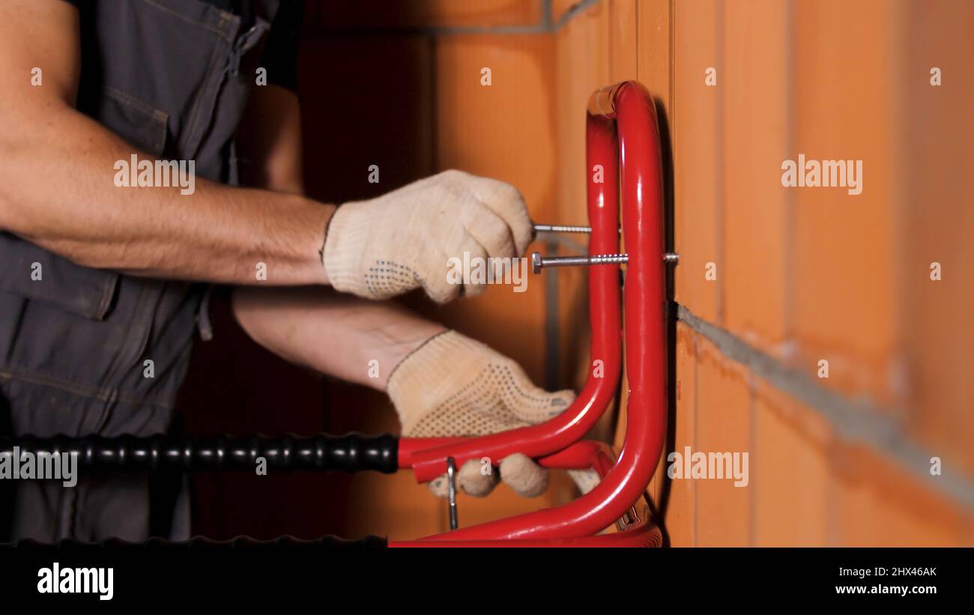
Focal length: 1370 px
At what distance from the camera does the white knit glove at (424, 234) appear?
about 877 millimetres

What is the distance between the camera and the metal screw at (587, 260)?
about 815 millimetres

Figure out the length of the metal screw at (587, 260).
about 87 millimetres

